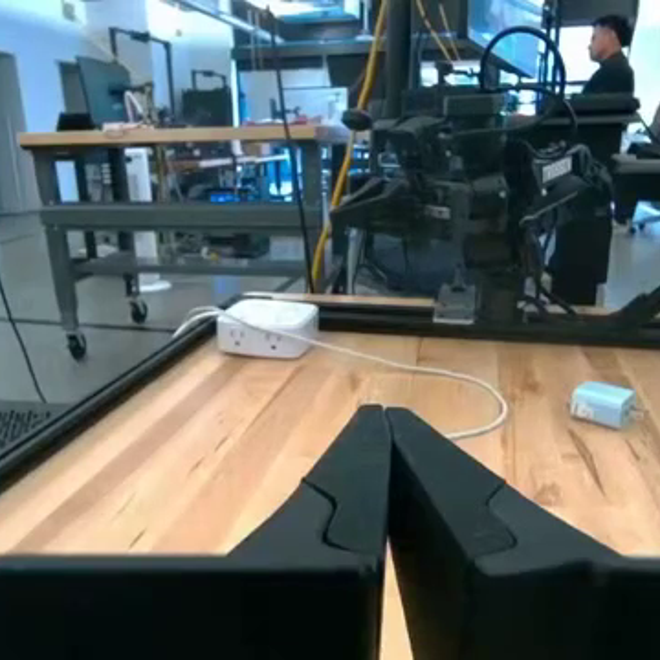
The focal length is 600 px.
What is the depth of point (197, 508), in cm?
40.8
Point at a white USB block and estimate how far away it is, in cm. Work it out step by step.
Position in the image: (248, 338)
Opposite edges: (217, 325), (315, 331)
Span in pixels = √((315 - 217)² + (331 - 325)²) = 98 px
True span ≈ 11.4 cm
Depth = focal length · true span / span in pixels = 600 · 11.4 / 98 = 69.8 cm
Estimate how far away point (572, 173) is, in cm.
76.0
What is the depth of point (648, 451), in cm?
45.4
